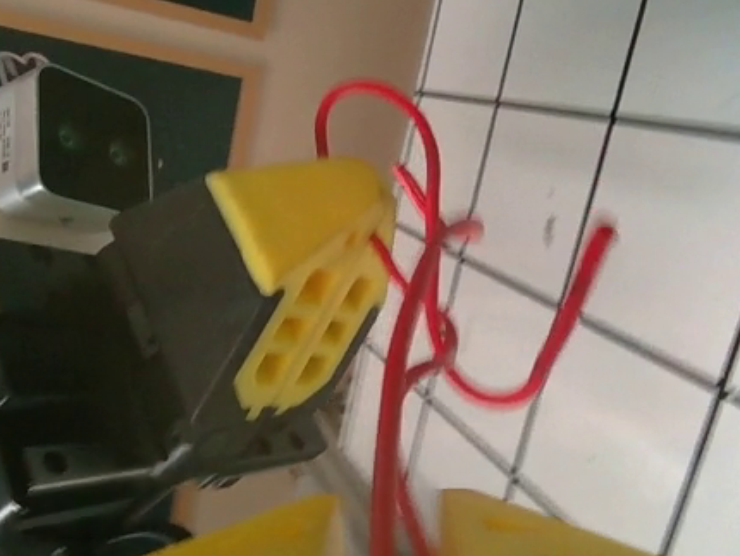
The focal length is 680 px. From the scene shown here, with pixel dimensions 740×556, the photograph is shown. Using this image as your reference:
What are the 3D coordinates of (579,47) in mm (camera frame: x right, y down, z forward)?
(112, -123, 361)

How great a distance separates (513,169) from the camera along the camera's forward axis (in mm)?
402

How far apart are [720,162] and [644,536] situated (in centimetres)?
16.6

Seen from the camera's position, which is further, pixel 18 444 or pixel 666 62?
pixel 666 62

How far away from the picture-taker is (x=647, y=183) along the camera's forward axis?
313 mm

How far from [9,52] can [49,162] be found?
1.125 ft

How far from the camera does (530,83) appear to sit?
1.296 ft

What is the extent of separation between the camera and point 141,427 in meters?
0.167

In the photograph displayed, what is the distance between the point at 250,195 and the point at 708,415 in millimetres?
220

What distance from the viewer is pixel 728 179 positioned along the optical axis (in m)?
0.277

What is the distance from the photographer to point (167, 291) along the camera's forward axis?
0.162 m

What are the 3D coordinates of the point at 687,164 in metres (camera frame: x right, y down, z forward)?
(0.139, -0.050, 0.295)

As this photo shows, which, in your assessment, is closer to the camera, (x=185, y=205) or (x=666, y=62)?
(x=185, y=205)

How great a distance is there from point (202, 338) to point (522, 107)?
300 millimetres

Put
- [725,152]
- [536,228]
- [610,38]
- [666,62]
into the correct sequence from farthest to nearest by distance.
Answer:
[536,228]
[610,38]
[666,62]
[725,152]

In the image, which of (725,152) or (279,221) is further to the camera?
(725,152)

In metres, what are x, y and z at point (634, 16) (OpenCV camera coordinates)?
(0.129, -0.128, 0.328)

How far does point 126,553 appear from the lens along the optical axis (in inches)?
7.64

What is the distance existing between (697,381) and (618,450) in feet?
0.180

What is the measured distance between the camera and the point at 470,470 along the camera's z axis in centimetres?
41.8

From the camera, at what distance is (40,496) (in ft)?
0.479

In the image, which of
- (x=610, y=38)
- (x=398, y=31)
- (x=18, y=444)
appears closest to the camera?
(x=18, y=444)

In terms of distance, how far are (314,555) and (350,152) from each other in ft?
1.715
